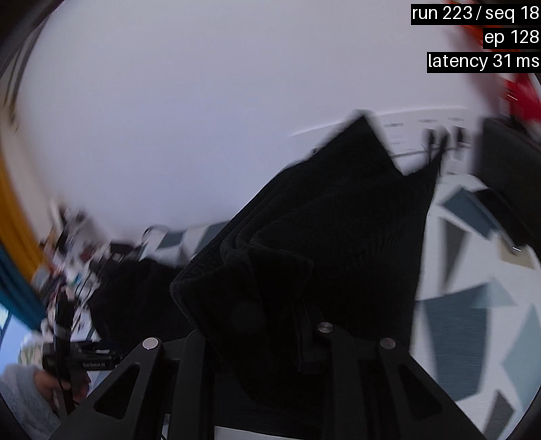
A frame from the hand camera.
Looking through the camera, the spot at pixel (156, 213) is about 22.3 inches away.
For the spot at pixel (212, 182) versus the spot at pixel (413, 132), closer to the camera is the spot at pixel (413, 132).
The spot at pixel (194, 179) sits 18.7 inches from the camera.
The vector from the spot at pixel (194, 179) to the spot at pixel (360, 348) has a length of 19.4 inches.
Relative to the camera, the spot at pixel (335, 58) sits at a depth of 9.9 inches.
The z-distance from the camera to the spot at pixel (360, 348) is 2.5 inches.
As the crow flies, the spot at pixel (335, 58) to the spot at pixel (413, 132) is 8.0 inches.
